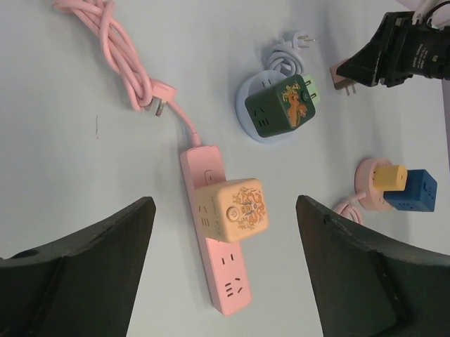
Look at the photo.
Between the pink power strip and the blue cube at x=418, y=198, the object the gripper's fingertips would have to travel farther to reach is the blue cube.
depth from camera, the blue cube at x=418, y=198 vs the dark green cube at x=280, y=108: farther
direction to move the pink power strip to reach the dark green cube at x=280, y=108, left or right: right
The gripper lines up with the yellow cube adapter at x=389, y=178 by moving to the right.
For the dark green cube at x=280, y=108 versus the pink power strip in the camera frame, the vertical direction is up.
